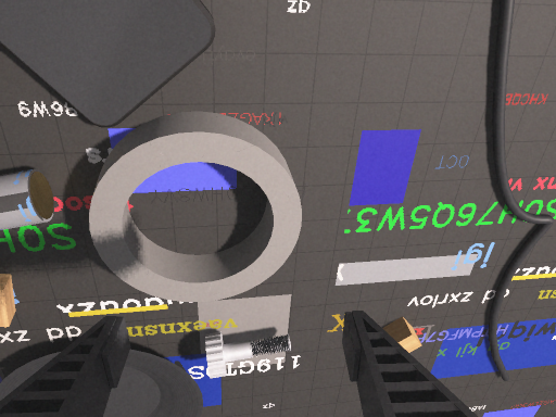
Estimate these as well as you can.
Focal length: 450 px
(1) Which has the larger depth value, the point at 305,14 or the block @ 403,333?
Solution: the block @ 403,333
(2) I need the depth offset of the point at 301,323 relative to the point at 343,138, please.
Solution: 7.8 centimetres
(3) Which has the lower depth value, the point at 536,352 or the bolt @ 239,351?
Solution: the bolt @ 239,351
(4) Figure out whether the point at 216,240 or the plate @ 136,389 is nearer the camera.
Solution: the point at 216,240
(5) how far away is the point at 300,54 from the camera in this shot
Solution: 21.1 centimetres
